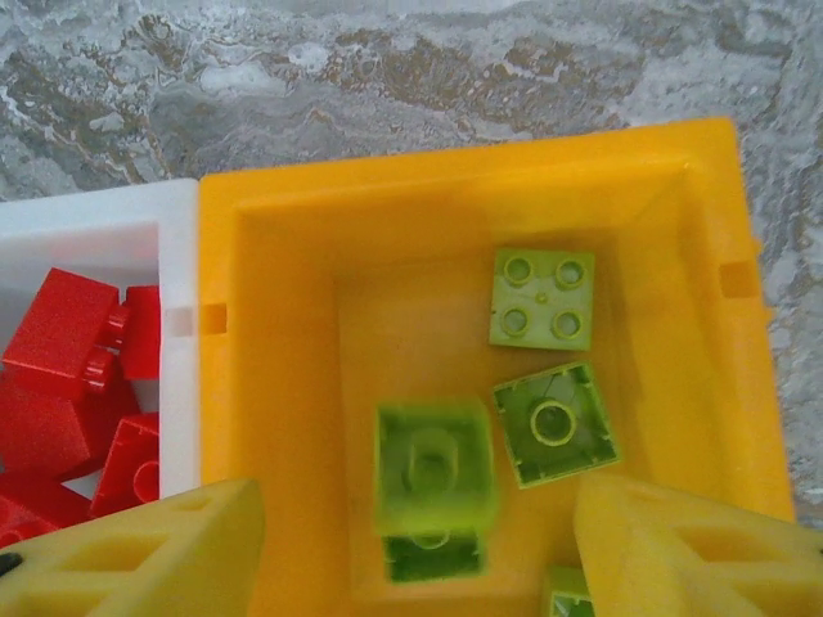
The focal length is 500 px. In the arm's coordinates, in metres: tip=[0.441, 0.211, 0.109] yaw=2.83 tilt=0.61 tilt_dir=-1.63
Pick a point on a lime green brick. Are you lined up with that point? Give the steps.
Lime green brick: at (435, 465)
Going straight down, the gripper lands at: (452, 454)
Gap right in the image ≈ -0.006 m
Gap up in the image ≈ -0.004 m
Image right, in the arm's axes = (cos(yaw), sin(yaw)) = (cos(2.83), sin(2.83)) = (-0.952, 0.307)
Image up, in the arm's axes = (-sin(yaw), cos(yaw)) = (-0.307, -0.952)
Move = gap right × image right + gap up × image up = -0.006 × (-0.952, 0.307) + (-0.004) × (-0.307, -0.952) = (0.007, 0.002) m
New position = tip + move = (0.441, 0.211) + (0.007, 0.002) = (0.448, 0.213) m
Length of the move = √(0.007² + 0.002²) = 0.007 m
Lined up (within 0.02 m)? 0.007 < 0.02, so yes
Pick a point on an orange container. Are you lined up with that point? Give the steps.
Orange container: at (347, 270)
Going straight down, the gripper lands at: (452, 454)
Gap right in the image ≈ -0.036 m
Gap up in the image ≈ 0.061 m
Image right, in the arm's axes = (cos(yaw), sin(yaw)) = (cos(2.83), sin(2.83)) = (-0.952, 0.307)
Image up, in the arm's axes = (-sin(yaw), cos(yaw)) = (-0.307, -0.952)
Move = gap right × image right + gap up × image up = -0.036 × (-0.952, 0.307) + 0.061 × (-0.307, -0.952) = (0.016, -0.069) m
New position = tip + move = (0.441, 0.211) + (0.016, -0.069) = (0.457, 0.142) m
Length of the move = √(0.016² + (-0.069)²) = 0.071 m
Lined up (within 0.02 m)? 0.071 ≥ 0.02, so no
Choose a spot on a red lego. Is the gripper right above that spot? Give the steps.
Red lego: at (58, 356)
Going straight down, the gripper lands at: (452, 454)
Gap right in the image ≈ -0.112 m
Gap up in the image ≈ 0.030 m
Image right, in the arm's axes = (cos(yaw), sin(yaw)) = (cos(2.83), sin(2.83)) = (-0.952, 0.307)
Image up, in the arm's axes = (-sin(yaw), cos(yaw)) = (-0.307, -0.952)
Move = gap right × image right + gap up × image up = -0.112 × (-0.952, 0.307) + 0.030 × (-0.307, -0.952) = (0.097, -0.063) m
New position = tip + move = (0.441, 0.211) + (0.097, -0.063) = (0.538, 0.148) m
Length of the move = √(0.097² + (-0.063)²) = 0.116 m
Lined up (within 0.02 m)? 0.116 ≥ 0.02, so no
